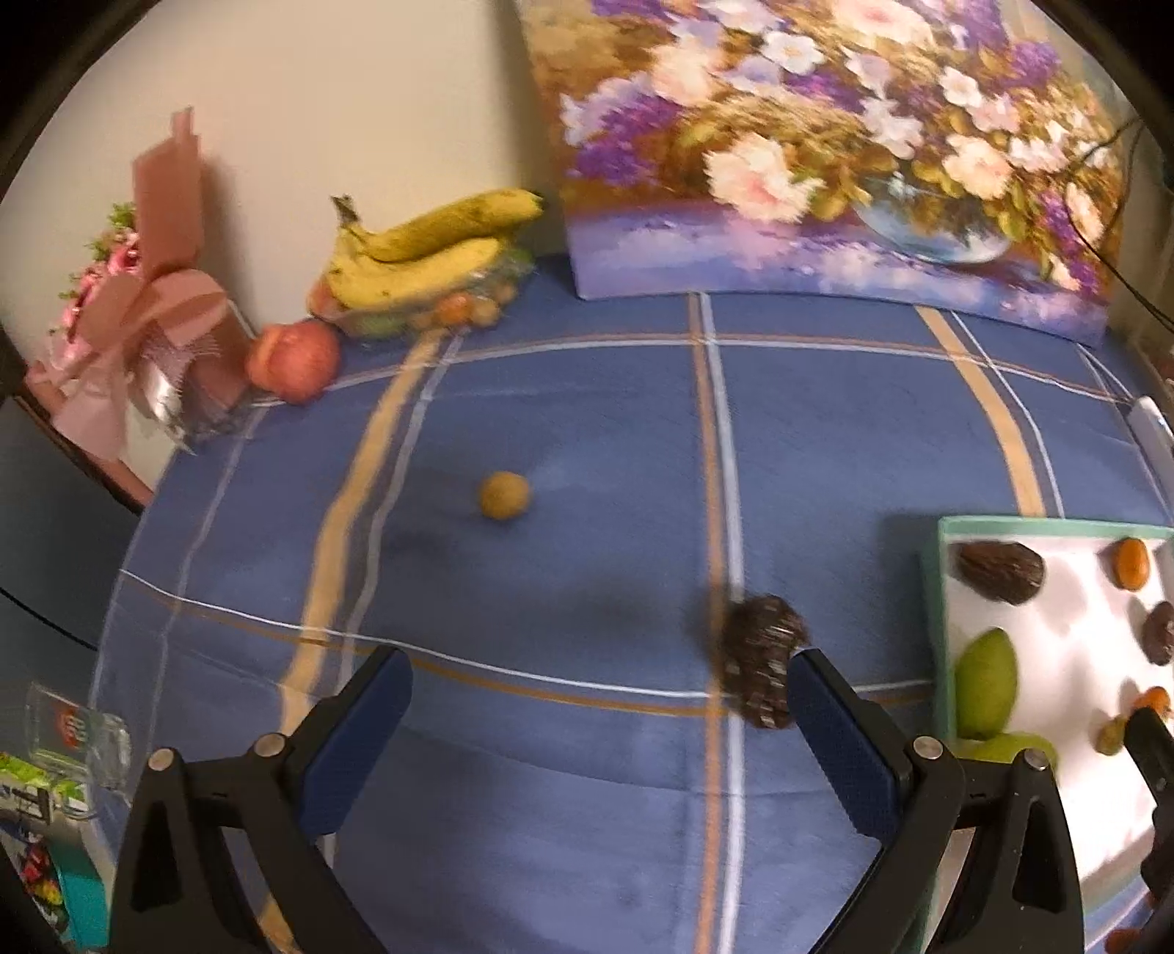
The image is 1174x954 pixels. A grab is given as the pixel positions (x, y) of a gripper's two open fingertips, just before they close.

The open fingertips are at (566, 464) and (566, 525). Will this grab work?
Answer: No

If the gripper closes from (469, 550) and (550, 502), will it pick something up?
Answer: No

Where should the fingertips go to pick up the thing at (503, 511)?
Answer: [[467, 526], [544, 477]]

